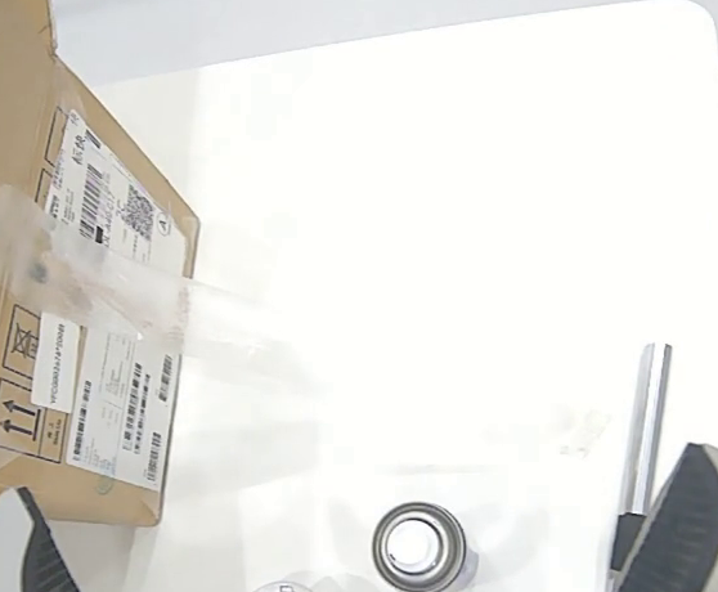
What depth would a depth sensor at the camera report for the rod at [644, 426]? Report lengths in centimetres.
35.2 centimeters
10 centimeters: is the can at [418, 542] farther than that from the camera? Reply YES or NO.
YES
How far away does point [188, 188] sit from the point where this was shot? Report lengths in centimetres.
51.7 centimeters
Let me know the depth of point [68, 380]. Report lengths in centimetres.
32.9 centimeters
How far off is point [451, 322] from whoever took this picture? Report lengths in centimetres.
41.3 centimeters
